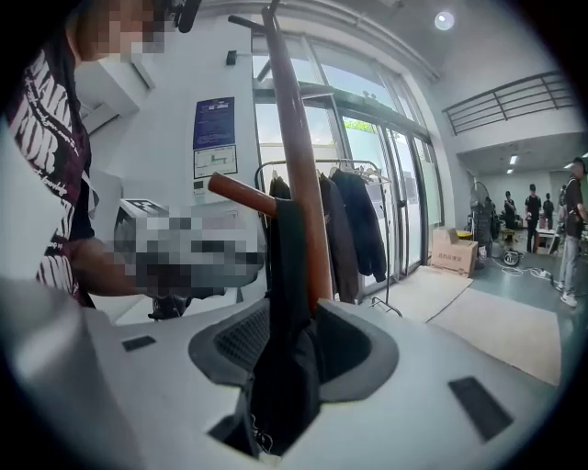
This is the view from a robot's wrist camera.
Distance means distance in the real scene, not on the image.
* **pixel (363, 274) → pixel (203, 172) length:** 1.225 m
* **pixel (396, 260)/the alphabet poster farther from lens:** not visible
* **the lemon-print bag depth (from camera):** not in the image
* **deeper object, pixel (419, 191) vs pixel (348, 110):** pixel (419, 191)
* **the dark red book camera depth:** no dark red book in this image
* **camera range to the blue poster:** 0.745 m
